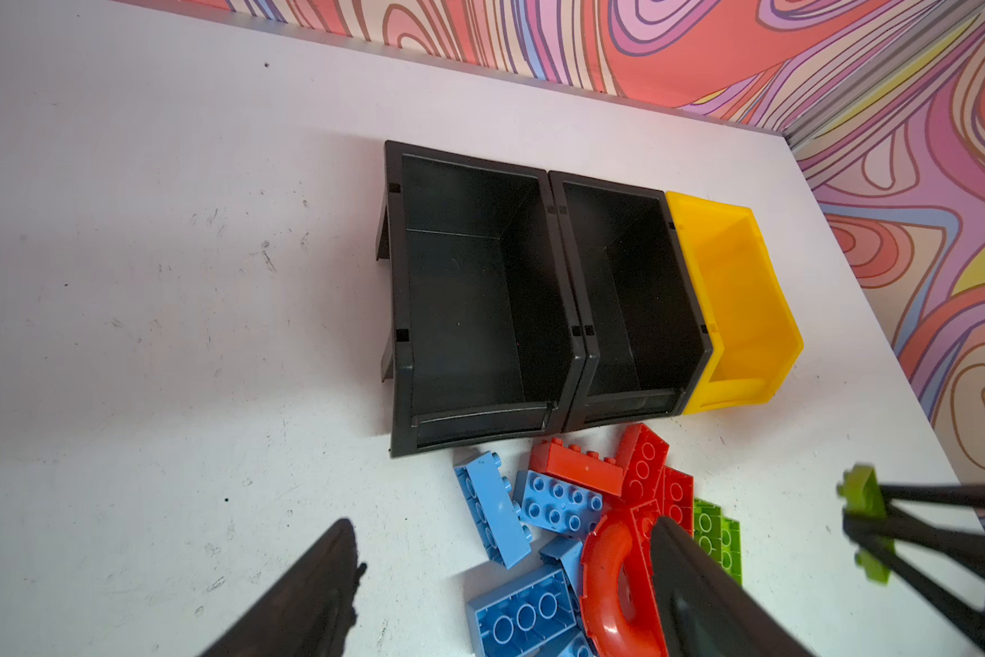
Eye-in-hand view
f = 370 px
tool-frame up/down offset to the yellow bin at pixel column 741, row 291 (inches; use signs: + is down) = 2.2
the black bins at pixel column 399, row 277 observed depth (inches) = 8.5
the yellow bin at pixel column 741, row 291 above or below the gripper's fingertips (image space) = above
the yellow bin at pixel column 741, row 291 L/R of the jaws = right
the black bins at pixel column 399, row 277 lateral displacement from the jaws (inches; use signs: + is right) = -2.3
